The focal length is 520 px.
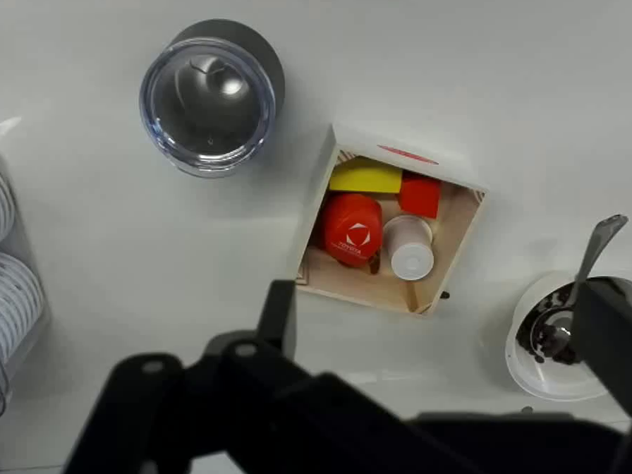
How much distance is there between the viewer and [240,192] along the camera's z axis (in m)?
0.466

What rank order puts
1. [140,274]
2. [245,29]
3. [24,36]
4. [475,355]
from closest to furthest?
[245,29] → [24,36] → [140,274] → [475,355]

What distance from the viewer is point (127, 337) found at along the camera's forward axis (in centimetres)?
53.3

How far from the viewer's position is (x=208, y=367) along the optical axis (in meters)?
0.117

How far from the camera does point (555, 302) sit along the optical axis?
20.11 inches

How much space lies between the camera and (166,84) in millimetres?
327

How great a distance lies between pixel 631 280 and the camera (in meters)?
0.457

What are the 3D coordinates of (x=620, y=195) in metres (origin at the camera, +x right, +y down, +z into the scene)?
(0.287, -0.039, 0.478)

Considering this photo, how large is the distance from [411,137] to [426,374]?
27.2 centimetres

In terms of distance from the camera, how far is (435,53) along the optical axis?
1.366 ft

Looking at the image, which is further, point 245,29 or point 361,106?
point 361,106

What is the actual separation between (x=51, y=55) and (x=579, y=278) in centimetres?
47.4

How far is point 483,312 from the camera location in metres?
0.533

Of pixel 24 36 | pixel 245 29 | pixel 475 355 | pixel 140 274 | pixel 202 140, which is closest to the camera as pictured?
pixel 202 140

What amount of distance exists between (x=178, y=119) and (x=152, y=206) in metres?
0.140

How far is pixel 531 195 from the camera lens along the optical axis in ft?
1.558

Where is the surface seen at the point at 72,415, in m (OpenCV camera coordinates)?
(-0.268, 0.196, 0.579)

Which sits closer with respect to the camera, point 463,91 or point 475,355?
point 463,91

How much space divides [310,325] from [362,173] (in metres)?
0.185

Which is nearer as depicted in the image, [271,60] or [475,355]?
[271,60]

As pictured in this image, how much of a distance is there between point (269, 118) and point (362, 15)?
0.463 feet

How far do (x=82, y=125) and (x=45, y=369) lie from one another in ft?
0.892

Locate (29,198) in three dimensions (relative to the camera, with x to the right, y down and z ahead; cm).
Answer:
(-24.9, -3.3, 46.2)
